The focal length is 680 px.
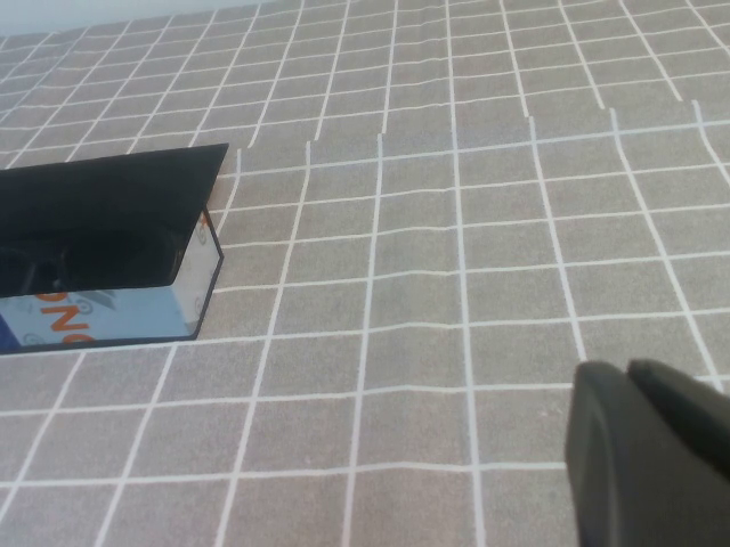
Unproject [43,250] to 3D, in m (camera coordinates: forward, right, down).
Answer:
(0.366, -0.165, -0.016)

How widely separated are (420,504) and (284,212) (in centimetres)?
22.1

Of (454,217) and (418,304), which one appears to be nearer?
(418,304)

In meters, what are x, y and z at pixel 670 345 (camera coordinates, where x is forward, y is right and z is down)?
(0.301, 0.137, 0.028)

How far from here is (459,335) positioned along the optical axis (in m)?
0.323

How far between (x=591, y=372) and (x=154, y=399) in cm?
25.0

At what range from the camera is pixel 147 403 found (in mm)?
319

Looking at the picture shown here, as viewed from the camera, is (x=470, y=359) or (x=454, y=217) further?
(x=454, y=217)

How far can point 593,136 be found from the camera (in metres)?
0.442

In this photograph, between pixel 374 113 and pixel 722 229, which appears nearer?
pixel 722 229

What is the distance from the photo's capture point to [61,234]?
0.374 metres

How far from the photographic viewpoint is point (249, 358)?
332mm

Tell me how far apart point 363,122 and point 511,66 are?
13.1 centimetres

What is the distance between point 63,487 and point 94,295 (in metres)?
0.092

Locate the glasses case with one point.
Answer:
(110, 244)

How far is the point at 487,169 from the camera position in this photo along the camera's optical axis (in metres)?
0.429

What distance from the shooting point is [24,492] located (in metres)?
0.291

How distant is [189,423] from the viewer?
1.004 feet
